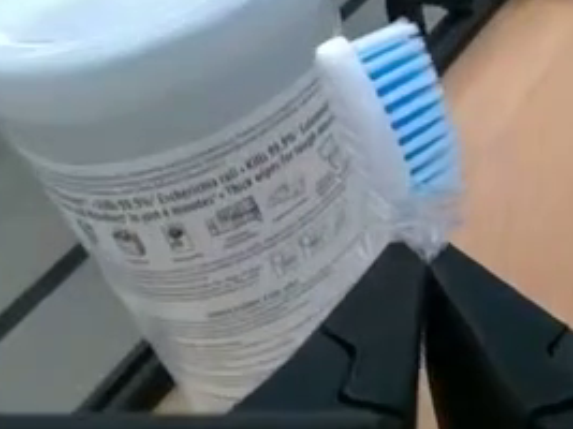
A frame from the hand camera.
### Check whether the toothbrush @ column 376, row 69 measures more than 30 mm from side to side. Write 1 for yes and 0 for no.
0

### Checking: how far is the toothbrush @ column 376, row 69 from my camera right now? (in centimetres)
That's 10.4 cm.

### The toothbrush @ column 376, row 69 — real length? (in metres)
Estimated 0.026 m.

